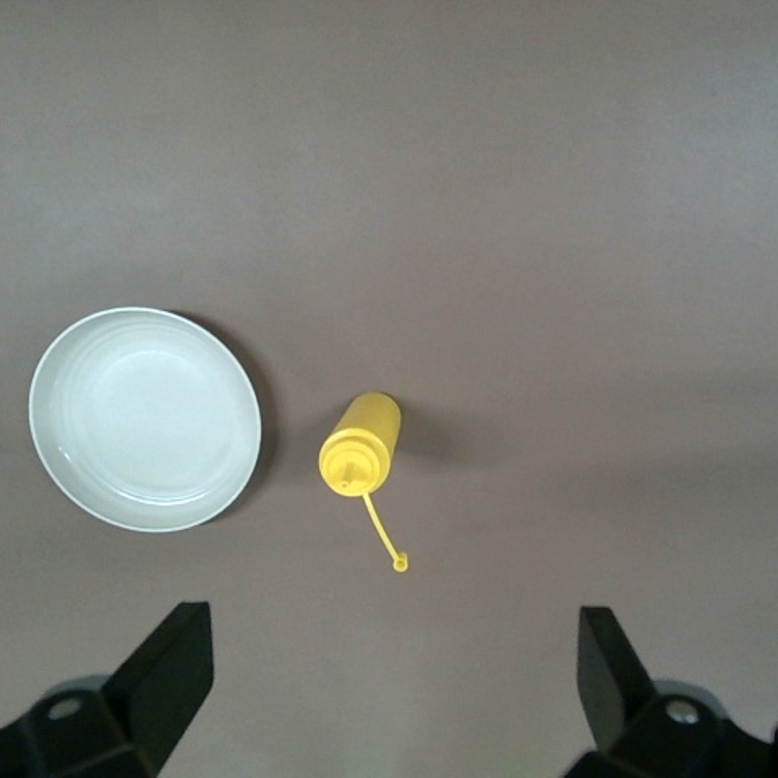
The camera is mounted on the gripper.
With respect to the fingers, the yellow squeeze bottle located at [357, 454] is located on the left.
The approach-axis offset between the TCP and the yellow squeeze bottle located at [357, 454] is 0.245 m.
